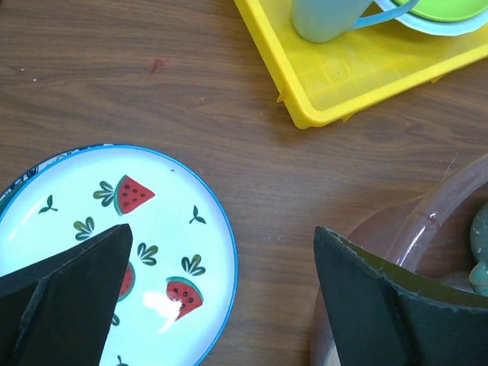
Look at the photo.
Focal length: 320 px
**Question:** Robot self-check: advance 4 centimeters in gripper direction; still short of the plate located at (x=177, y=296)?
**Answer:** No

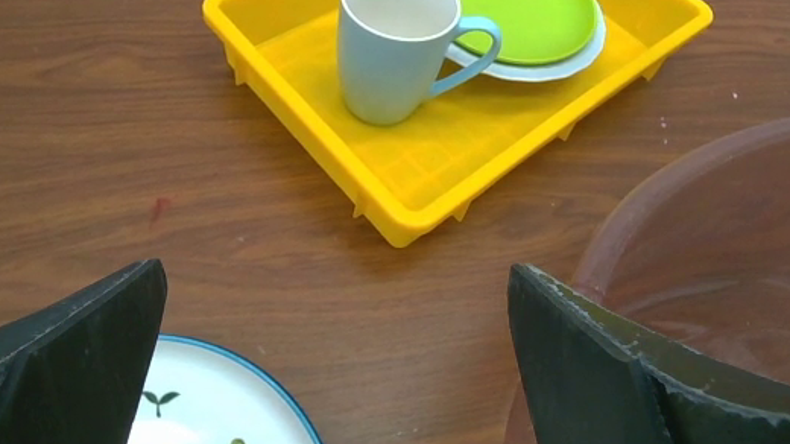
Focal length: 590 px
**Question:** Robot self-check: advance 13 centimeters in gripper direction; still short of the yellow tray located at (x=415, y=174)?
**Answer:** Yes

